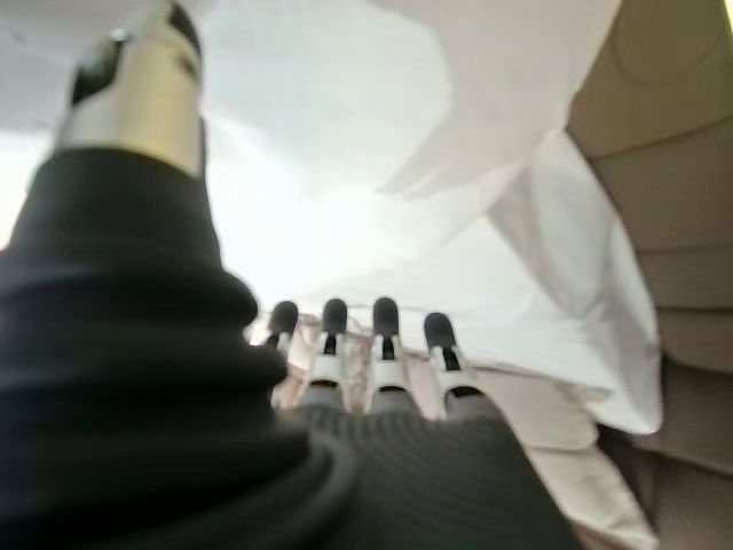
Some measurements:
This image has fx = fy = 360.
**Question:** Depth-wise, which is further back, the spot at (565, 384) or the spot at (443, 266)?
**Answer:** the spot at (565, 384)

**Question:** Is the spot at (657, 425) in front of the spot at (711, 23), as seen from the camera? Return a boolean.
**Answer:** false

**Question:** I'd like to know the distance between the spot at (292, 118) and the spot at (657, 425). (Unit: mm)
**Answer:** around 799 millimeters

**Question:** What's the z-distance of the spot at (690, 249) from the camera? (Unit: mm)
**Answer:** around 480 millimeters

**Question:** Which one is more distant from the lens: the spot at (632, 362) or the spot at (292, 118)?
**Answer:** the spot at (632, 362)

